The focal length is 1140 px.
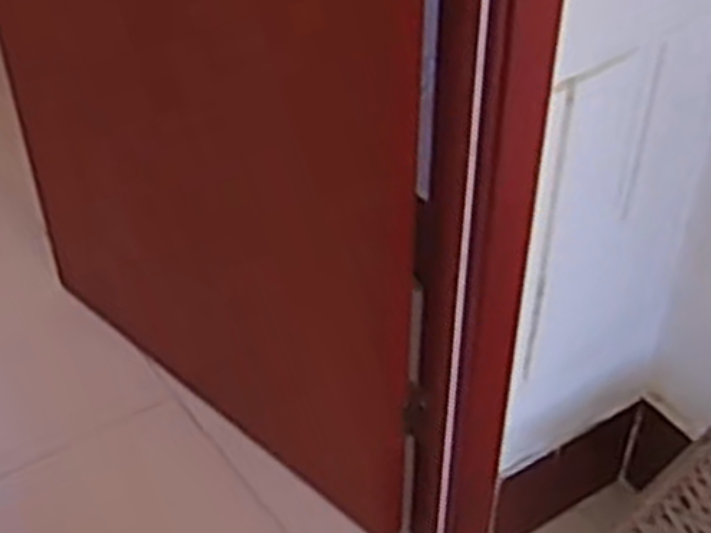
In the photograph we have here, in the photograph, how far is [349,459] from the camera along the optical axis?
1788mm

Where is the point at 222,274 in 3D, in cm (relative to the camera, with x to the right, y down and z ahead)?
(-19.8, 1.6, 180.2)

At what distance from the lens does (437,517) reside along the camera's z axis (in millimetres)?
1664

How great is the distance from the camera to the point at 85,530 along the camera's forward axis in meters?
1.77

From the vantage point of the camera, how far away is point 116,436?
6.153 ft

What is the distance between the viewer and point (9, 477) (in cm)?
184.0

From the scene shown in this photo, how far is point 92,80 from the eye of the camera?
1.77 m

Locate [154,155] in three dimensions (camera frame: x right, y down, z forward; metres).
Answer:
(-0.288, -0.158, 1.755)

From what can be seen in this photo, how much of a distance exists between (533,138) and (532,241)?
0.512 ft

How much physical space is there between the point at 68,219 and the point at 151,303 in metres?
0.22

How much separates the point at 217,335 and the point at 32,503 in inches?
14.94

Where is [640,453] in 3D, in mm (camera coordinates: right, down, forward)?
(464, 305, 1803)

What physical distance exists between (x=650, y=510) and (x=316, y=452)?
2.021 ft

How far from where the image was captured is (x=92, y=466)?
184.4 cm

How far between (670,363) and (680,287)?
5.34 inches

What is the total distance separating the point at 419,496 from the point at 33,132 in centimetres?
87.8

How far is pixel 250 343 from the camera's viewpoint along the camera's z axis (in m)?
1.84

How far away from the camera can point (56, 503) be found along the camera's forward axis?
5.922 feet
